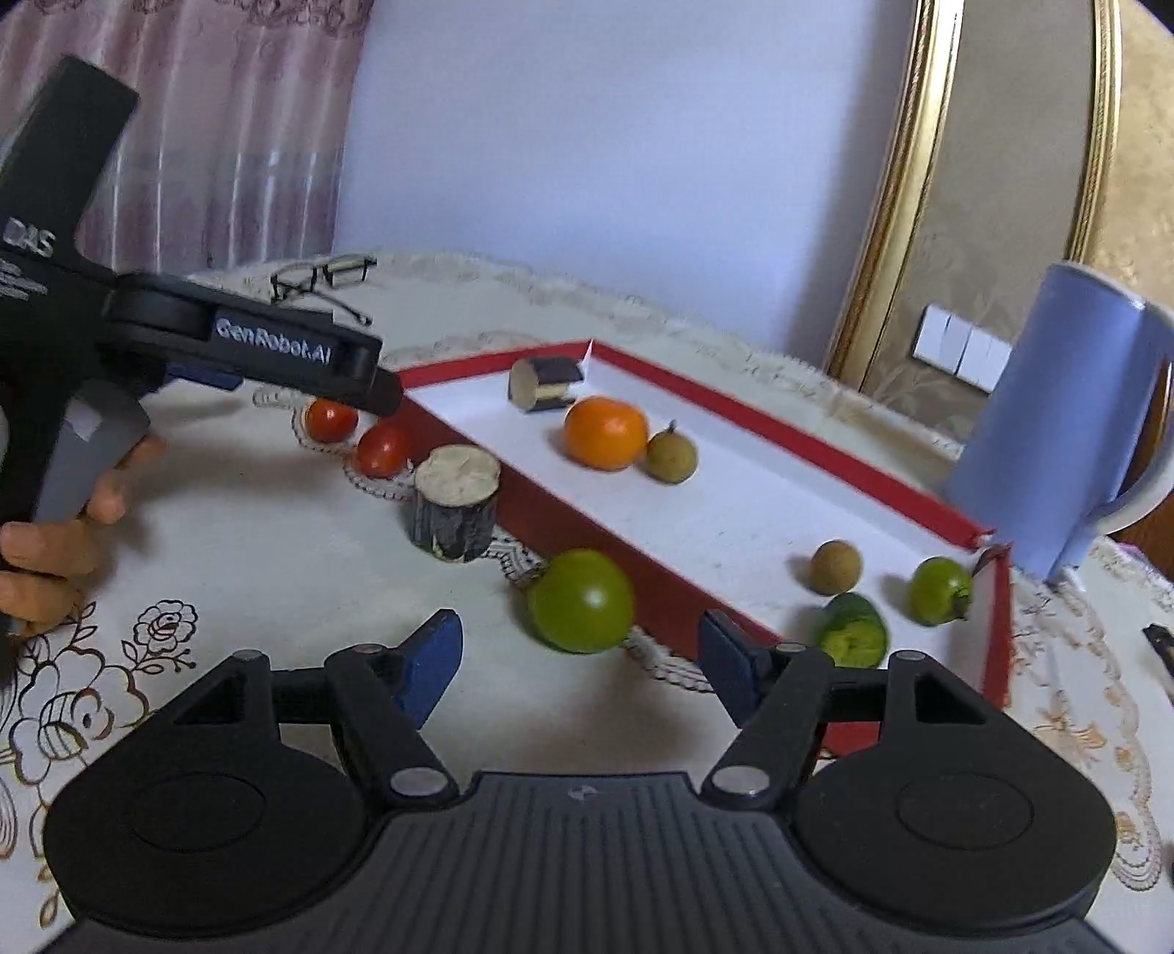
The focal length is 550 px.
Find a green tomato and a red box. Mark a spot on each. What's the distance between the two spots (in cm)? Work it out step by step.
Green tomato: at (582, 600), depth ≈ 17.0 cm
Red box: at (808, 448), depth ≈ 32.3 cm
Gap across the image ≈ 15.4 cm
Depth gap = 32.3 − 17.0 = 15.3 cm
Straight-line distance = √(gap across the image² + depth gap²) = √(15.4² + 15.3²) = 21.7 cm
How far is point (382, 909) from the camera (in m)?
0.036
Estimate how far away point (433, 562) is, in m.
0.210
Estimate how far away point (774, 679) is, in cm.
9.1
